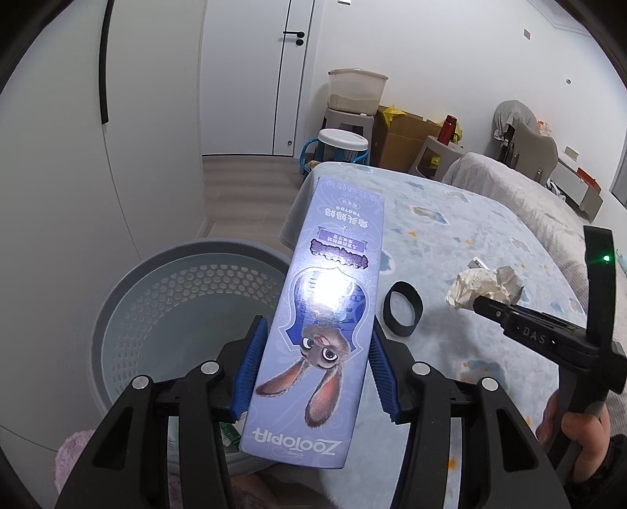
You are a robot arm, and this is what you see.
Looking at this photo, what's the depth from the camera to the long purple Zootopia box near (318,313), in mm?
104 millimetres
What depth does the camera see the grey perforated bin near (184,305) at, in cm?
31.8 centimetres
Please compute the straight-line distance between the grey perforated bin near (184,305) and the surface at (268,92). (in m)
1.685 metres
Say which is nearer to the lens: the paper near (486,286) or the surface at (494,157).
the paper near (486,286)
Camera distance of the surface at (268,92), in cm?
136.9 centimetres
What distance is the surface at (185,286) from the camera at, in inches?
12.0 inches
